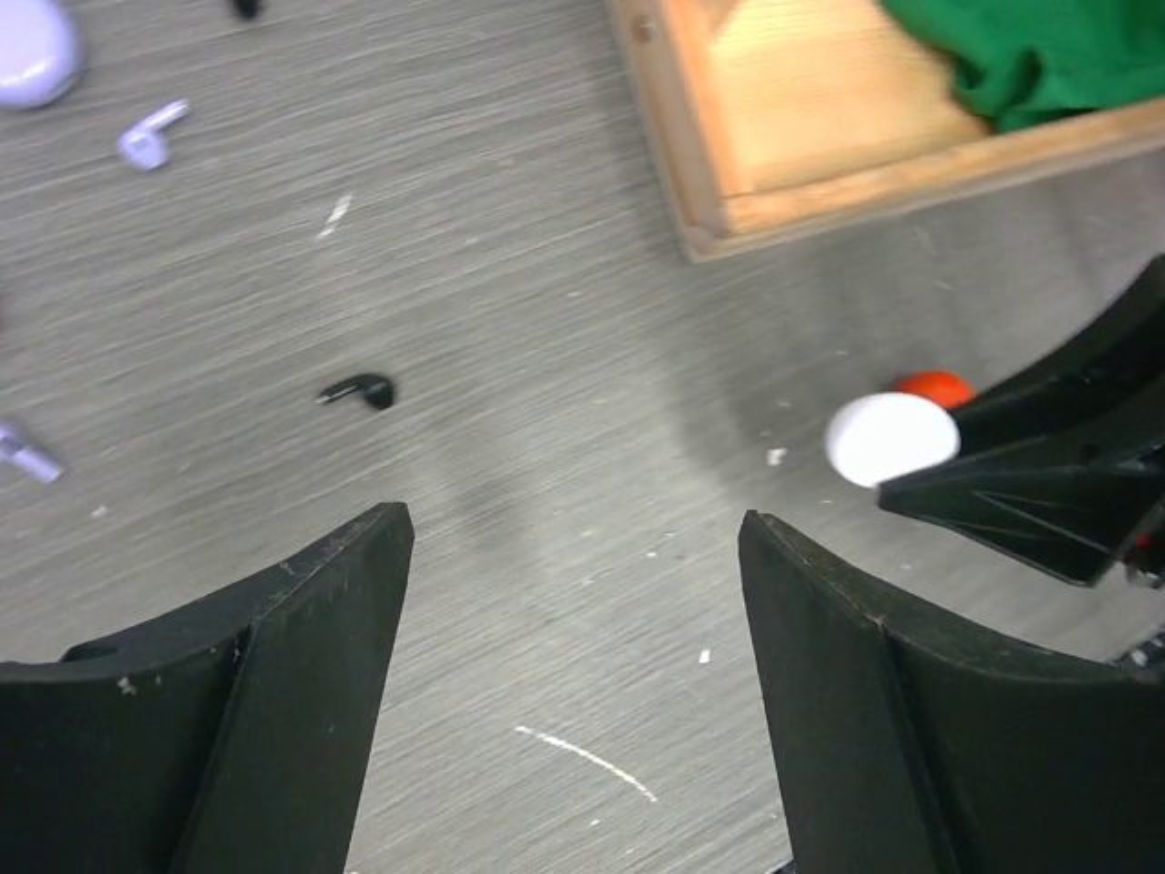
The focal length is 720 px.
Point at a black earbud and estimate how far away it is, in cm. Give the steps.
Location: (374, 386)
Endpoints: (330, 386), (395, 394)
Size in the image = sqrt((395 - 330)^2 + (394 - 386)^2) = 65 px
Real size: about 2.8 cm
Depth = focal length * real size / size in the image = 720 * 2.8 / 65 = 31.0 cm
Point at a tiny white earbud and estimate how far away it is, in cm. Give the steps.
Location: (142, 146)
Endpoints: (129, 163), (188, 104)
Size in the image = sqrt((188 - 129)^2 + (163 - 104)^2) = 83 px
Real size: about 3.6 cm
Depth = focal length * real size / size in the image = 720 * 3.6 / 83 = 31.2 cm
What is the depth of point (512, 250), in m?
0.337
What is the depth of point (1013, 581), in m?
0.396
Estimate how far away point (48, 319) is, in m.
0.288
